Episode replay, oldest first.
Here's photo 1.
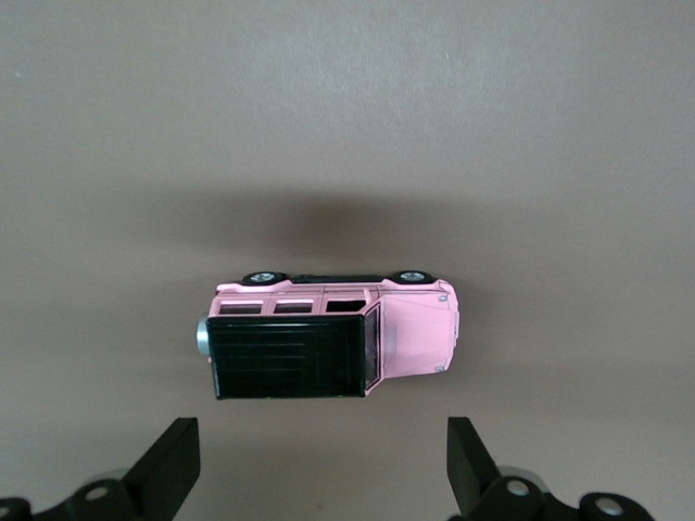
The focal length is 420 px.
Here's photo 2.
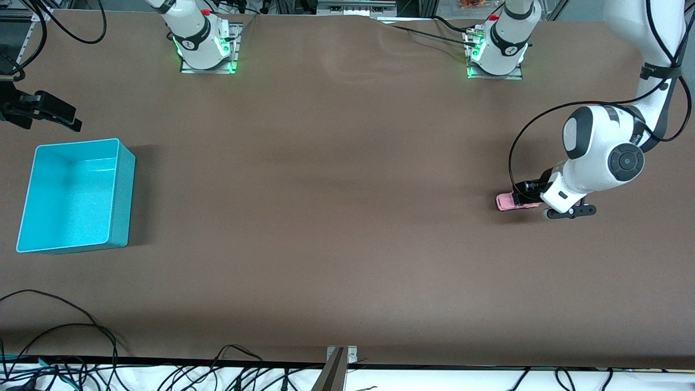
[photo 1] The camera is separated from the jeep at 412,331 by 210 millimeters.
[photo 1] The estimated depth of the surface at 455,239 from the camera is 228 millimeters.
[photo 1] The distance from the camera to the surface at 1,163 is 216 millimeters.
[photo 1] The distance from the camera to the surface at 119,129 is 211 millimeters.
